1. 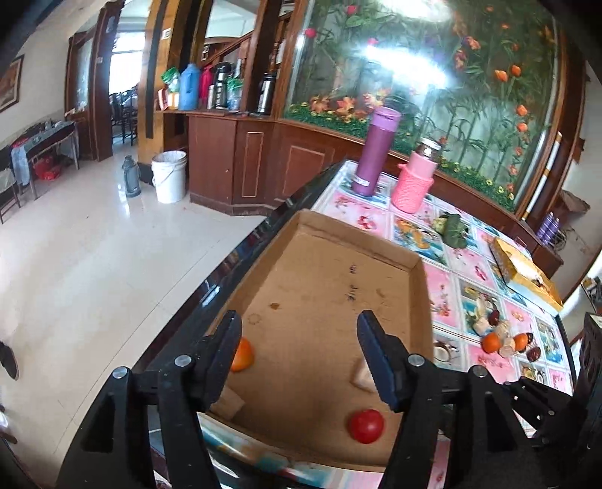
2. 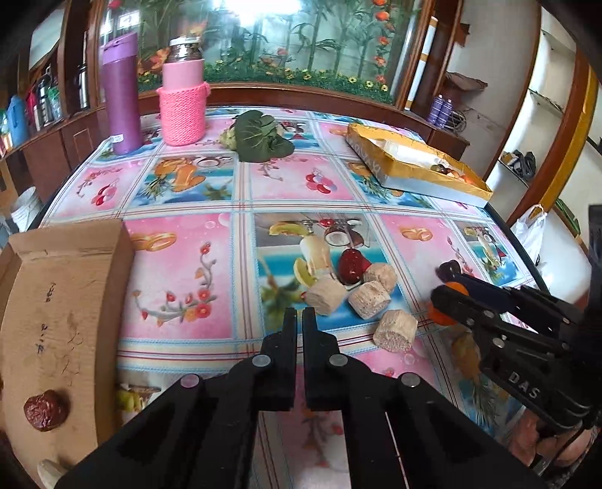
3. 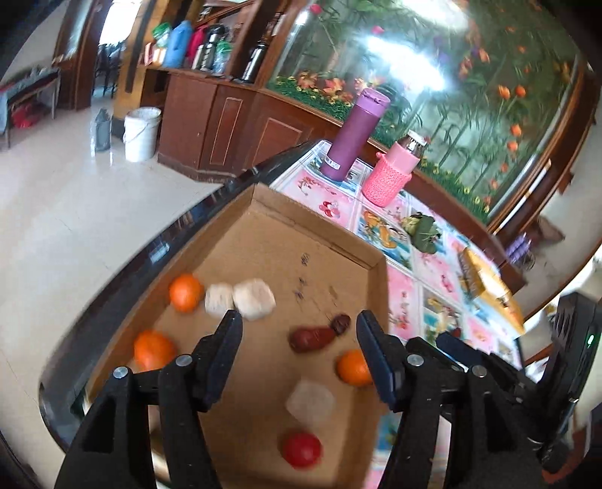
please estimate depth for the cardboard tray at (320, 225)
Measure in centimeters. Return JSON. {"result_cm": 30.8}
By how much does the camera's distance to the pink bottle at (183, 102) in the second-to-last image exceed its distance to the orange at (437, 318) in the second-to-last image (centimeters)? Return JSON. {"result_cm": 11.2}
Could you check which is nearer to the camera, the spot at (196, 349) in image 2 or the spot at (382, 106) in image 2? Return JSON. {"result": "spot at (196, 349) in image 2"}
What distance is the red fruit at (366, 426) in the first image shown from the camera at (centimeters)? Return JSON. {"result_cm": 14.5}
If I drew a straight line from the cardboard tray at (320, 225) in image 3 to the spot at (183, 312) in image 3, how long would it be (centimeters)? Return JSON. {"result_cm": 20.2}
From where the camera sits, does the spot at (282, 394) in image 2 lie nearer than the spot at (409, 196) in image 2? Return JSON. {"result": true}
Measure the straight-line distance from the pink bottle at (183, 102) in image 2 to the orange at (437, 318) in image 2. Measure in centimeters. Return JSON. {"result_cm": 41.1}
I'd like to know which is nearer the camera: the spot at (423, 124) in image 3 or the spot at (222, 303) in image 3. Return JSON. {"result": "spot at (222, 303) in image 3"}
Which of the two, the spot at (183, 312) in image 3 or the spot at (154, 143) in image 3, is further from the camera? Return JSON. {"result": "spot at (154, 143) in image 3"}
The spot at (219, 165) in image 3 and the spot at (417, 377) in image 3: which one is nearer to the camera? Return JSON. {"result": "spot at (417, 377) in image 3"}
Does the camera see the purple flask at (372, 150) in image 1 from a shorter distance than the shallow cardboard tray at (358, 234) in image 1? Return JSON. {"result": false}
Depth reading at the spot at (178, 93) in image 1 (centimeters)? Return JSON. {"result_cm": 120.1}
